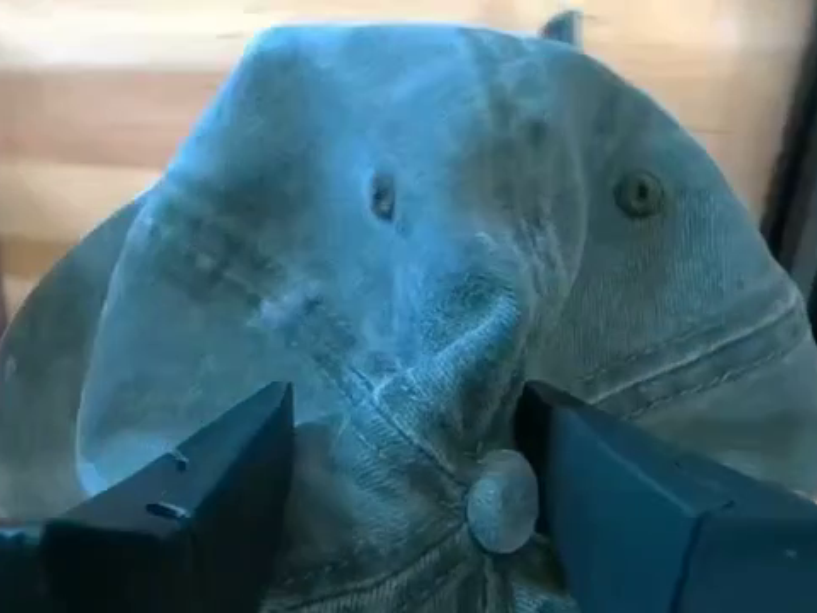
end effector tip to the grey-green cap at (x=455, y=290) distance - 0.027m
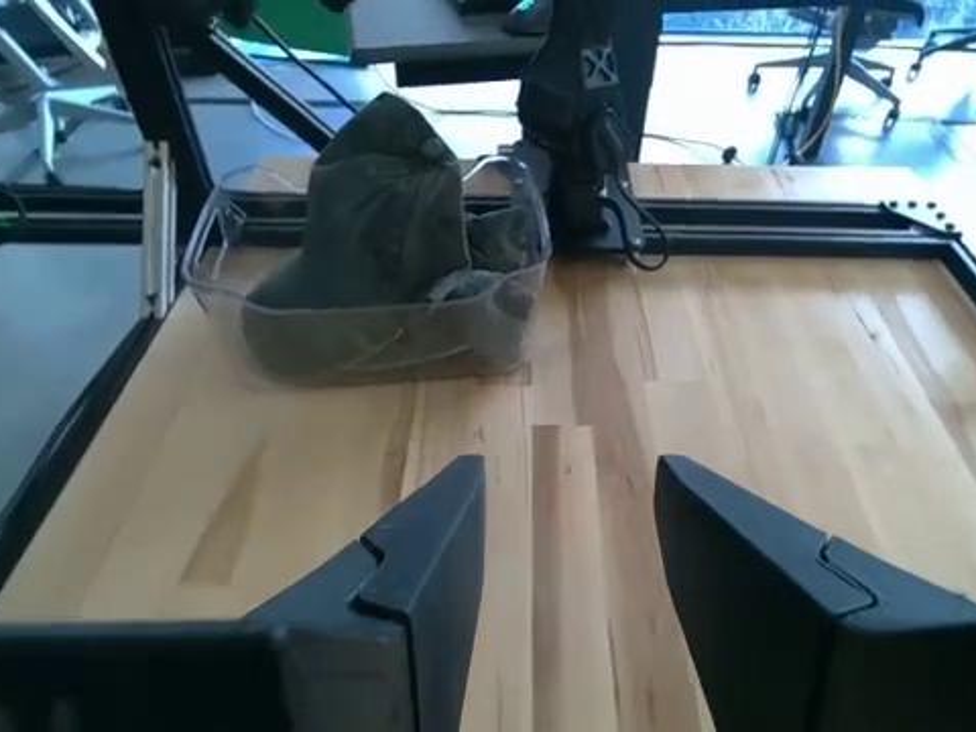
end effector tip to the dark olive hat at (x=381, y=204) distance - 0.416m
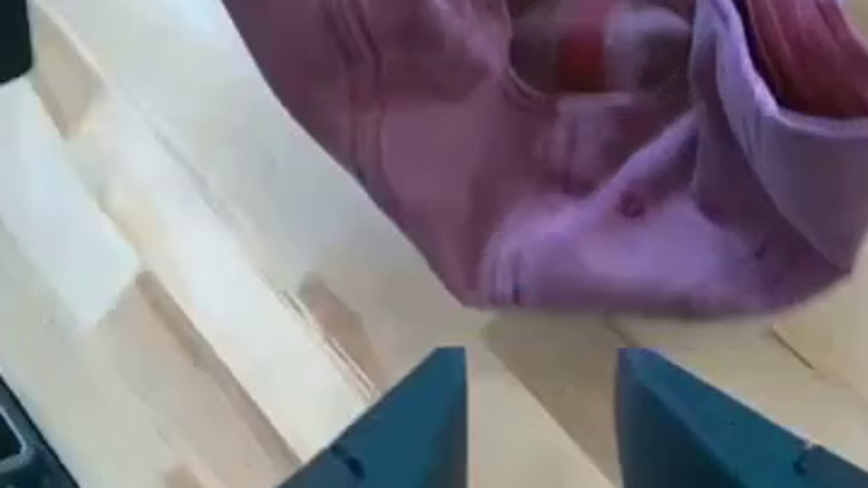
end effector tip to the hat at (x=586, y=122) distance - 0.159m
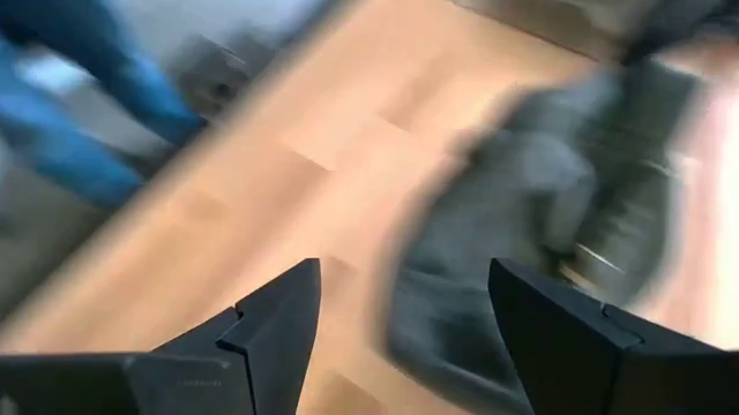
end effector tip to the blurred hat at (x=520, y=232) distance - 0.204m
